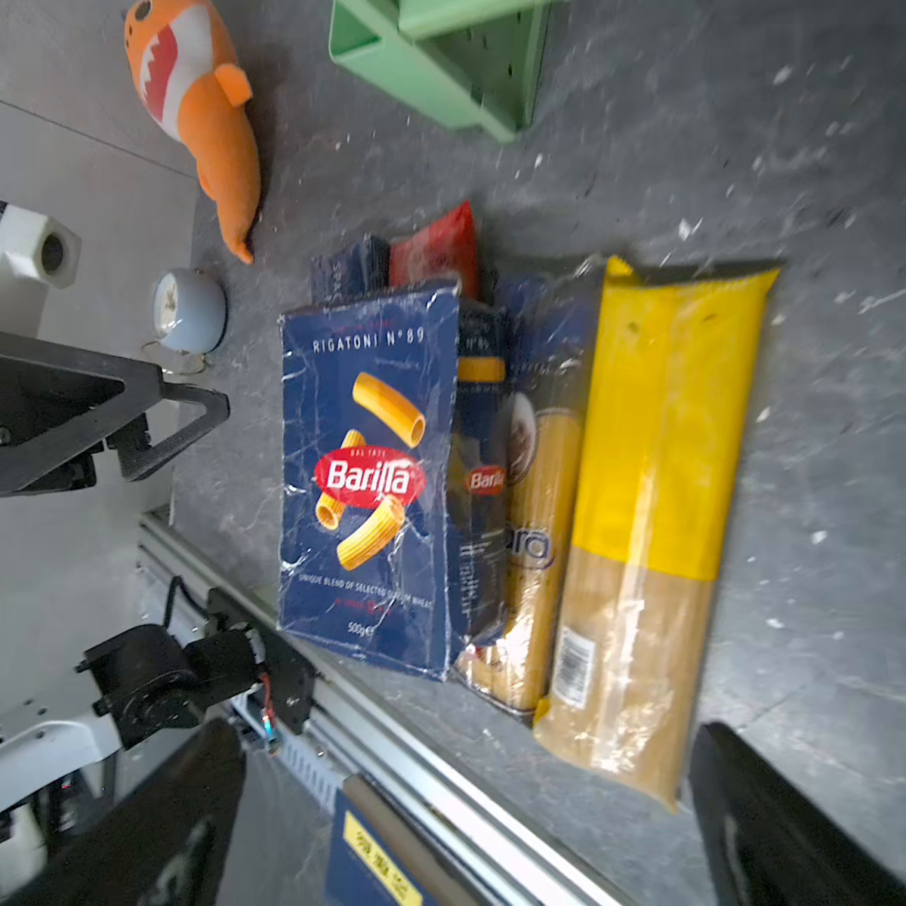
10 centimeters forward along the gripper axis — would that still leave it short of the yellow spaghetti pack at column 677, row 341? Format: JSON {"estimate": true}
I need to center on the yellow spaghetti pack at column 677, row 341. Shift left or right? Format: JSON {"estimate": "right"}
